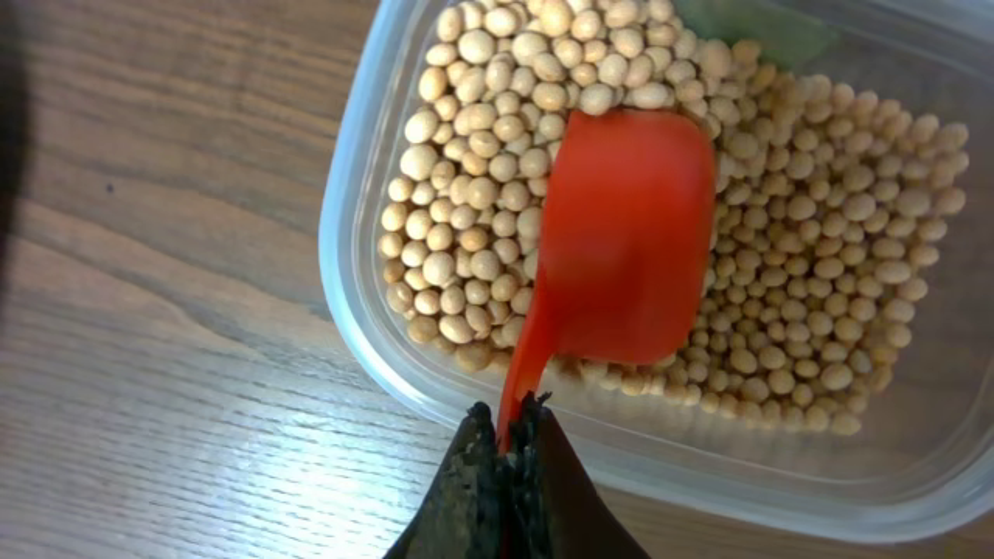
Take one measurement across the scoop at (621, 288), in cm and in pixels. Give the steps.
True span ≈ 3.7 cm
Opposite edges: (537, 270), (698, 305)
Span in pixels = √((698 − 537)² + (305 − 270)²) = 165 px
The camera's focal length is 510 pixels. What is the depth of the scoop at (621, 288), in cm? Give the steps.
Distance = focal length × true span / span in pixels = 510 × 3.7 / 165 = 11.4 cm
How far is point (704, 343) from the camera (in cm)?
13.7
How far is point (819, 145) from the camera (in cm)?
12.6
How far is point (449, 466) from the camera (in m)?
0.079
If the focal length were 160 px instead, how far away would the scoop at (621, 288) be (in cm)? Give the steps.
Distance = focal length × true span / span in pixels = 160 × 3.7 / 165 = 3.6 cm
